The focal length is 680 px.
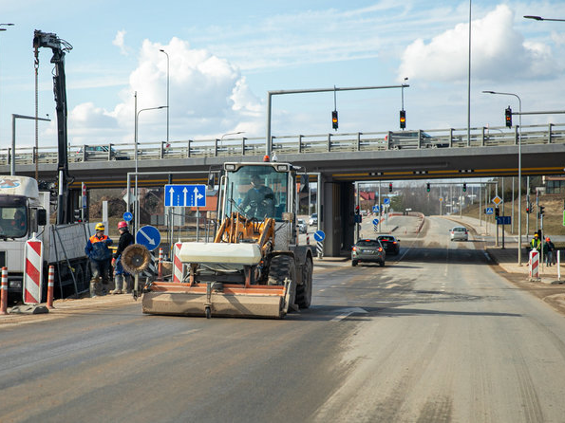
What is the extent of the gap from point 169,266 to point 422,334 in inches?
611

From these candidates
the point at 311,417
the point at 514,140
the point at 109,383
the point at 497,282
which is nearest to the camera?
the point at 311,417

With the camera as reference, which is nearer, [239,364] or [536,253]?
[239,364]

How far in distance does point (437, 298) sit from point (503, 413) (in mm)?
14806

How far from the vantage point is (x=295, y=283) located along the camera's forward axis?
13.7 meters

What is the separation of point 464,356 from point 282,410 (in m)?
3.91

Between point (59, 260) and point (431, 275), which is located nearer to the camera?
point (59, 260)

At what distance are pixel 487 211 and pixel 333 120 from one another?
131 ft

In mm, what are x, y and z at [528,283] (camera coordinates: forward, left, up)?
(29347, -10689, -3116)

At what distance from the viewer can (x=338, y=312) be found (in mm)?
14639

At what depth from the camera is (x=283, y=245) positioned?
13.7 m

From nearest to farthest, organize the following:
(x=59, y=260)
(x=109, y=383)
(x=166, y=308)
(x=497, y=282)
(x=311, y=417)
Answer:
(x=311, y=417) → (x=109, y=383) → (x=166, y=308) → (x=59, y=260) → (x=497, y=282)

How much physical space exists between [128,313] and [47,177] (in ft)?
152

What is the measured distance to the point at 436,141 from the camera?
42.0 meters

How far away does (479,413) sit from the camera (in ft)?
20.3

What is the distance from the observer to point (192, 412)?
6.03 metres

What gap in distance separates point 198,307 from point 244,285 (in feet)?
3.14

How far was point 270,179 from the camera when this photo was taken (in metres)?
14.0

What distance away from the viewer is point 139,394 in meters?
6.66

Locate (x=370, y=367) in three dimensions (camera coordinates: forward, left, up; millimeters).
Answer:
(8226, -1072, -1896)

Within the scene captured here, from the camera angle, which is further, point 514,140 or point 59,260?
point 514,140

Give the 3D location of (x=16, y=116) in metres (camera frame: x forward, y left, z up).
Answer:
(36.26, 14.10, 5.06)

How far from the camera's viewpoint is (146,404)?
20.5 ft
